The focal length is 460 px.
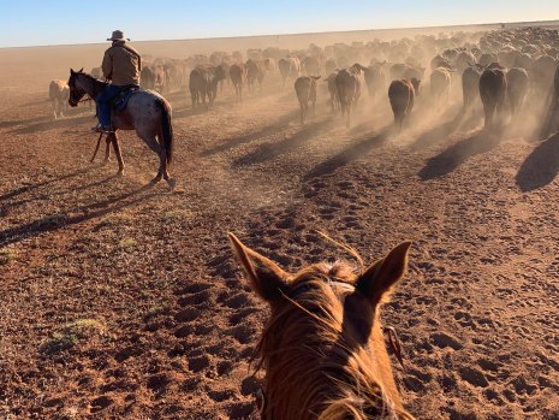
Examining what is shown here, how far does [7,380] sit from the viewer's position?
4672 mm

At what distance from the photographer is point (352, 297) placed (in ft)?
5.80

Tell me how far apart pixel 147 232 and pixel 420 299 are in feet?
15.6

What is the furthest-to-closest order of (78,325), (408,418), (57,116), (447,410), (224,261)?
1. (57,116)
2. (224,261)
3. (78,325)
4. (447,410)
5. (408,418)

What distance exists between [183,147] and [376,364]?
42.9 feet

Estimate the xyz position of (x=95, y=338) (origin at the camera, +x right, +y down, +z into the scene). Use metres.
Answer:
(-2.18, 1.52, 5.35)

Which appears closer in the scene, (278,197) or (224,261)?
(224,261)

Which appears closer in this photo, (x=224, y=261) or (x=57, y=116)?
(x=224, y=261)

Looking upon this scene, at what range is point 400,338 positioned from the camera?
17.1ft

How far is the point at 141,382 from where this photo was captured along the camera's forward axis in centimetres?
467

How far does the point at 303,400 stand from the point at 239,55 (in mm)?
43135

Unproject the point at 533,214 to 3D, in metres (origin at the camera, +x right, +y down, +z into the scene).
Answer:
(4.54, 0.09, 8.50)

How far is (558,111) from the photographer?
56.0 feet

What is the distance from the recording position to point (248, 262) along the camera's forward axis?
190 cm

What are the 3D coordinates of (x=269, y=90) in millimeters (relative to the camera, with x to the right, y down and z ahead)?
(-588, -7049, 27285)

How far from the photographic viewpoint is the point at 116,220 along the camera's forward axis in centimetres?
860

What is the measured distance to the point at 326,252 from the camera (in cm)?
724

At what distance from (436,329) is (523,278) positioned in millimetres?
1887

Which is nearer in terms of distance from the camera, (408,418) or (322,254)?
(408,418)

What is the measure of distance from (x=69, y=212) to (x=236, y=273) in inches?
173

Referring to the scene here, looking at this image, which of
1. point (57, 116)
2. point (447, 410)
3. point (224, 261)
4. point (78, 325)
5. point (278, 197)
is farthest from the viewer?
point (57, 116)

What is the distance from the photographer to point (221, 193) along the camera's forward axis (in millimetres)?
10129

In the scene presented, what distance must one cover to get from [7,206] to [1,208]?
0.14m
